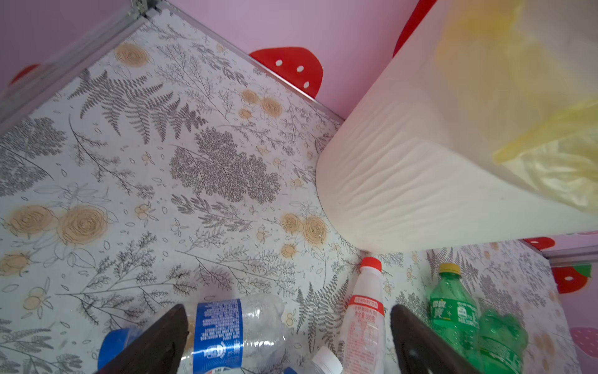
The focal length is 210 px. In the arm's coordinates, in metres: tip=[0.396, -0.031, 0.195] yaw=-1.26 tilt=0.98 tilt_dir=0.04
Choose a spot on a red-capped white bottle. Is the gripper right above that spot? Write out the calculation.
Red-capped white bottle: at (362, 339)
Spot straight below the gripper: (237, 313)
Gap right in the picture ≈ 0.152 m
Gap up in the picture ≈ -0.028 m
Picture right, in the arm's axes = (cos(yaw), sin(yaw)) = (cos(-1.26), sin(-1.26)) = (0.306, -0.952)
Picture up, in the arm's axes = (-sin(yaw), cos(yaw)) = (0.952, 0.306)
Move = gap right × picture right + gap up × picture up = 0.152 × (0.306, -0.952) + (-0.028) × (0.952, 0.306) = (0.020, -0.153) m
Goal = tip + move = (0.396, -0.031) + (0.020, -0.153) = (0.416, -0.184) m
Distance to move = √(0.020² + (-0.153)²) = 0.154 m
Lined up (within 0.02 m)? 0.154 ≥ 0.02, so no
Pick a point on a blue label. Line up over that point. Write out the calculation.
Blue label: at (219, 322)
Spot straight below the gripper: (237, 313)
Gap right in the picture ≈ -0.016 m
Gap up in the picture ≈ -0.006 m
Picture right, in the arm's axes = (cos(yaw), sin(yaw)) = (cos(-1.26), sin(-1.26)) = (0.306, -0.952)
Picture up, in the arm's axes = (-sin(yaw), cos(yaw)) = (0.952, 0.306)
Move = gap right × picture right + gap up × picture up = -0.016 × (0.306, -0.952) + (-0.006) × (0.952, 0.306) = (-0.011, 0.013) m
Goal = tip + move = (0.396, -0.031) + (-0.011, 0.013) = (0.385, -0.018) m
Distance to move = √((-0.011)² + 0.013²) = 0.017 m
Lined up before moving (within 0.02 m)? 0.017 < 0.02, so yes
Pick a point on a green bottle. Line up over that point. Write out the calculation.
Green bottle: at (453, 309)
Spot straight below the gripper: (237, 313)
Gap right in the picture ≈ 0.336 m
Gap up in the picture ≈ 0.001 m
Picture right, in the arm's axes = (cos(yaw), sin(yaw)) = (cos(-1.26), sin(-1.26)) = (0.306, -0.952)
Picture up, in the arm's axes = (-sin(yaw), cos(yaw)) = (0.952, 0.306)
Move = gap right × picture right + gap up × picture up = 0.336 × (0.306, -0.952) + 0.001 × (0.952, 0.306) = (0.104, -0.320) m
Goal = tip + move = (0.396, -0.031) + (0.104, -0.320) = (0.500, -0.351) m
Distance to move = √(0.104² + (-0.320)²) = 0.336 m
Lined up before moving (within 0.02 m)? 0.336 ≥ 0.02, so no
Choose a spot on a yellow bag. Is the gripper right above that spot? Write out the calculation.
Yellow bag: at (530, 107)
Spot straight below the gripper: (237, 313)
Gap right in the picture ≈ 0.117 m
Gap up in the picture ≈ 0.098 m
Picture right, in the arm's axes = (cos(yaw), sin(yaw)) = (cos(-1.26), sin(-1.26)) = (0.306, -0.952)
Picture up, in the arm's axes = (-sin(yaw), cos(yaw)) = (0.952, 0.306)
Move = gap right × picture right + gap up × picture up = 0.117 × (0.306, -0.952) + 0.098 × (0.952, 0.306) = (0.129, -0.081) m
Goal = tip + move = (0.396, -0.031) + (0.129, -0.081) = (0.525, -0.112) m
Distance to move = √(0.129² + (-0.081)²) = 0.152 m
Lined up (within 0.02 m)? 0.152 ≥ 0.02, so no
